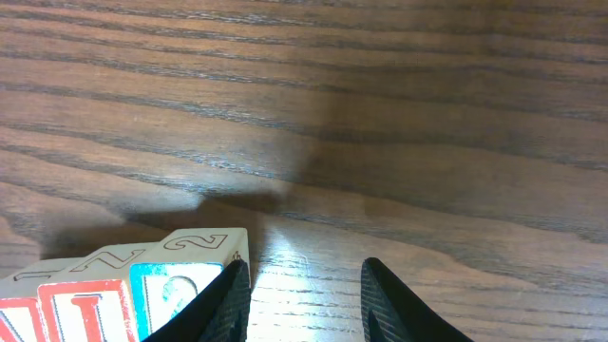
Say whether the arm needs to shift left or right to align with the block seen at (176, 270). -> Left.
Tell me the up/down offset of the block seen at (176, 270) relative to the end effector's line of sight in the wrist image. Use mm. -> 5 millimeters up.
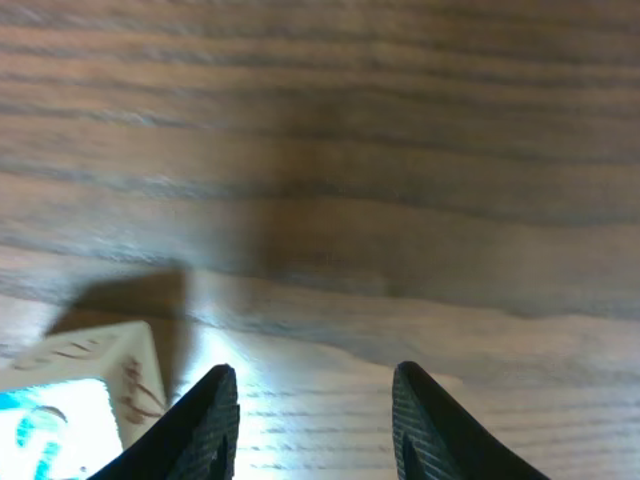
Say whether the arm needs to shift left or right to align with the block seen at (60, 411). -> Left.
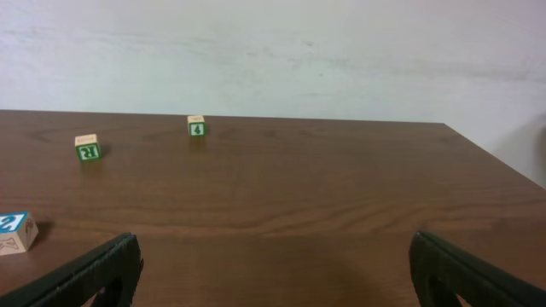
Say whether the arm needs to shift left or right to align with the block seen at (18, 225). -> Left.
